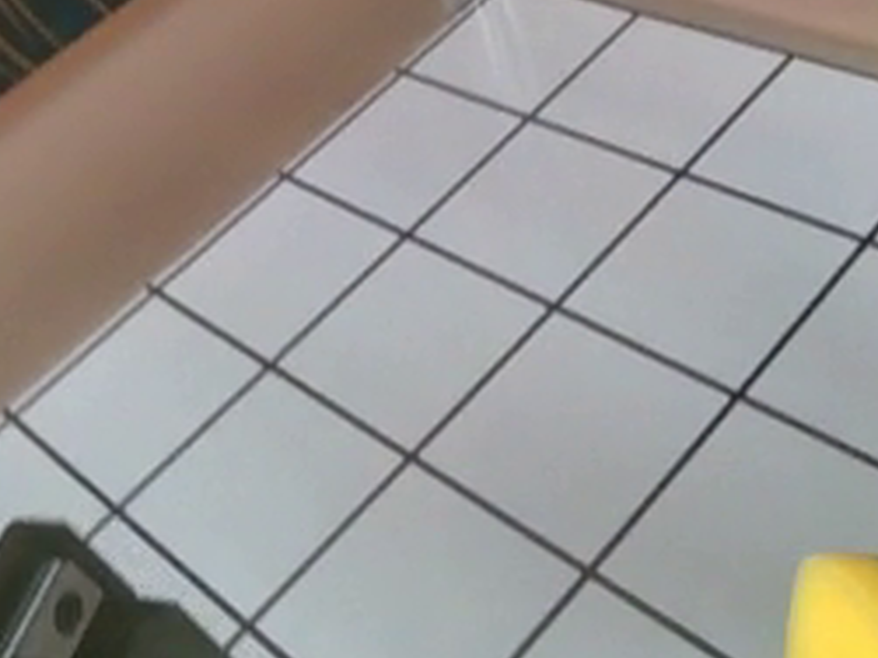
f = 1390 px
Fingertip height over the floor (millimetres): 393
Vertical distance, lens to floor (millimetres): 473
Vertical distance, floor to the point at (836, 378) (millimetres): 0
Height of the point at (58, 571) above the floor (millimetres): 320
